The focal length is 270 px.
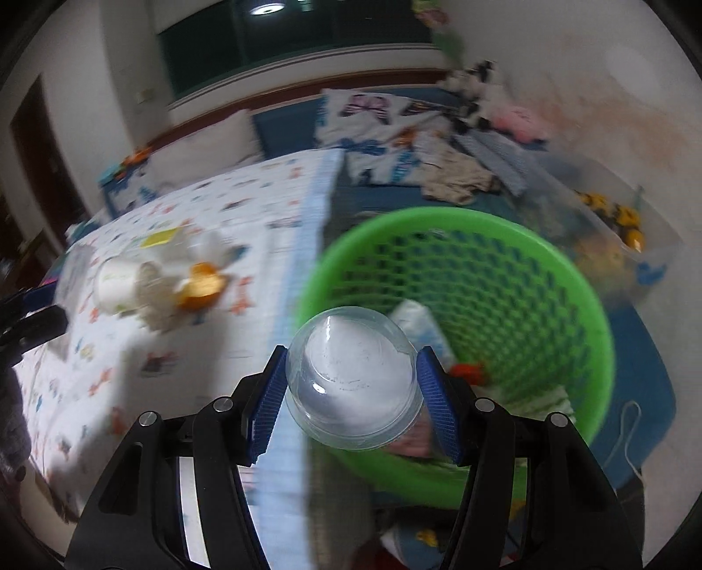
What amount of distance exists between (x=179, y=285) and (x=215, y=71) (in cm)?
212.0

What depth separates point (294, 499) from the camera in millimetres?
118

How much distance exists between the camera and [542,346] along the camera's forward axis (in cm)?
24.1

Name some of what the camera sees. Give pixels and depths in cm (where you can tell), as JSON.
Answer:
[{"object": "green basket", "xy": [571, 281], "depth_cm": 20.0}, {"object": "clear plastic dome lid", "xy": [351, 382]}, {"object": "orange peel", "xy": [202, 285], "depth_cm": 24.3}]

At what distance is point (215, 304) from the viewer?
0.244 m

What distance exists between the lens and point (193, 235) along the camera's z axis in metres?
0.264

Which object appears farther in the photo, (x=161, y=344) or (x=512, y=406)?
(x=512, y=406)

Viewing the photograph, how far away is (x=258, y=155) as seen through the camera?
108.2 cm

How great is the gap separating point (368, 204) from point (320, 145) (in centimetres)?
40.2

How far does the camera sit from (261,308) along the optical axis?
0.760ft

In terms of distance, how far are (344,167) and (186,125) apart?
4.711 ft

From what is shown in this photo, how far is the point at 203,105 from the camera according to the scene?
4.771 ft

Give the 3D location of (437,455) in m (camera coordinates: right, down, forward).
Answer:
(0.085, 0.175, 0.224)

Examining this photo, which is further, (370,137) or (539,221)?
(370,137)

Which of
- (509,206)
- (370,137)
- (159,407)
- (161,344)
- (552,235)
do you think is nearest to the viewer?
(159,407)

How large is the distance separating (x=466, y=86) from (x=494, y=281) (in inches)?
43.62

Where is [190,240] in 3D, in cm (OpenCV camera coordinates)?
(-18.2, -4.8, 26.1)

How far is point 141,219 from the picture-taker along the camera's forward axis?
1.579ft
